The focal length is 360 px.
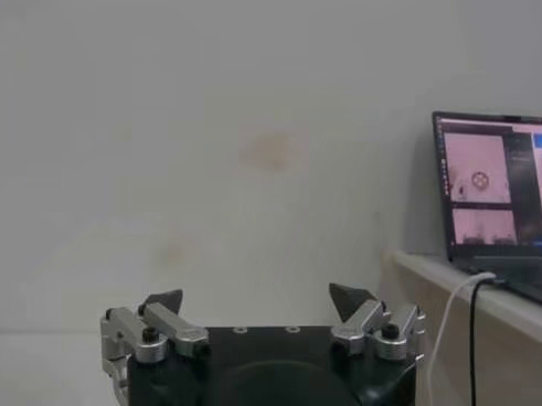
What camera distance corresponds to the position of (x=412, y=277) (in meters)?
0.69

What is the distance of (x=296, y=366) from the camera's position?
13.8 centimetres

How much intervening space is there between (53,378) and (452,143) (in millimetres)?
702

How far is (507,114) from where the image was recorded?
693 millimetres

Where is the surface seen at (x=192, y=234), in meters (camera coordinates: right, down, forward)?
(-0.134, 0.053, 0.608)

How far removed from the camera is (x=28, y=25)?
0.52m

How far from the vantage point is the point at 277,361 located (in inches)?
5.55

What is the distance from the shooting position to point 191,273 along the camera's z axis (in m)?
0.61

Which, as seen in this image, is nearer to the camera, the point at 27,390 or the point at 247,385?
the point at 247,385

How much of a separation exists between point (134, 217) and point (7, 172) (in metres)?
0.21

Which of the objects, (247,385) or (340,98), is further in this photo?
(340,98)

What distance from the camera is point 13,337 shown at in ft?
1.81

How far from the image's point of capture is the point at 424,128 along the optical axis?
2.184ft

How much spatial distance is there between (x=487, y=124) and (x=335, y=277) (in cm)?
37.1

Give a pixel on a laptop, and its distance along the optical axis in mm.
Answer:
(514, 188), 636 mm

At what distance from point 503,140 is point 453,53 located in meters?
0.17

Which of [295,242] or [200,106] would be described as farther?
[295,242]

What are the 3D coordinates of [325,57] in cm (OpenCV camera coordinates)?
(8.8, -24.1, 61.7)
